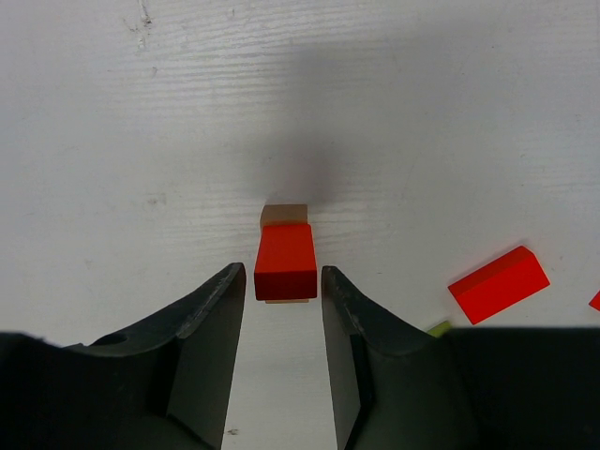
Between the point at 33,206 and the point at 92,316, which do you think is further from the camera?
the point at 92,316

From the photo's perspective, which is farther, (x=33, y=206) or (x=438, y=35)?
(x=33, y=206)

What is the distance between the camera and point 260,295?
143mm

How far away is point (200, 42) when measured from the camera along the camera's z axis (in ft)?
0.573

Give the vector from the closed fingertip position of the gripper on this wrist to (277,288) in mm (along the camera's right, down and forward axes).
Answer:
(-2, 5, -7)

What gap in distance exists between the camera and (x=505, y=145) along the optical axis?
0.192 m

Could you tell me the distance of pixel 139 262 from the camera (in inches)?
8.70

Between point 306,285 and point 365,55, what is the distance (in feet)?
0.378

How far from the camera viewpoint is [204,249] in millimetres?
217

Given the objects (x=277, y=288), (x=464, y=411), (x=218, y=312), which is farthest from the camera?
(x=277, y=288)

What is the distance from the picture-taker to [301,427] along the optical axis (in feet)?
0.900

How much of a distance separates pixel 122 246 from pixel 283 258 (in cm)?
11.8

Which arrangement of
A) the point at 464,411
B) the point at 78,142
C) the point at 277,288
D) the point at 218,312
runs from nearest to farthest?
the point at 464,411 → the point at 218,312 → the point at 277,288 → the point at 78,142

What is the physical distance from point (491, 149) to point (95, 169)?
214 millimetres

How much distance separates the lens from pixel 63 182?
0.202m

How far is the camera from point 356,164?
197 millimetres

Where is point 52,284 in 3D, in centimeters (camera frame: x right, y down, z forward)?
(-15.3, 3.4, 22.8)

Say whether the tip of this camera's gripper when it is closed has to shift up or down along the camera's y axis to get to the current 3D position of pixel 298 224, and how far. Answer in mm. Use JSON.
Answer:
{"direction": "up", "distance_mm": 20}

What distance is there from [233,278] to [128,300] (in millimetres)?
138

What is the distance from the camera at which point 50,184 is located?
0.203 meters

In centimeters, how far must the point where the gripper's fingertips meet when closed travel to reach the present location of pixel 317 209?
6.7

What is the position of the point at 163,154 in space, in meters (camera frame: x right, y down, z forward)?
(-0.071, -0.041, 0.196)

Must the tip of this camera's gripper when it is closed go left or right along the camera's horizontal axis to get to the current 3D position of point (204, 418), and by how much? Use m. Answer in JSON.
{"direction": "left", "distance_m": 0.017}

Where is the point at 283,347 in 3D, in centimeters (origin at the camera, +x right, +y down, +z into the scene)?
(-0.8, 7.8, 24.5)

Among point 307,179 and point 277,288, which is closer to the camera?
point 277,288

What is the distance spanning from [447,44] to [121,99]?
164mm

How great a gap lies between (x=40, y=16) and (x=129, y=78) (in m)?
0.046
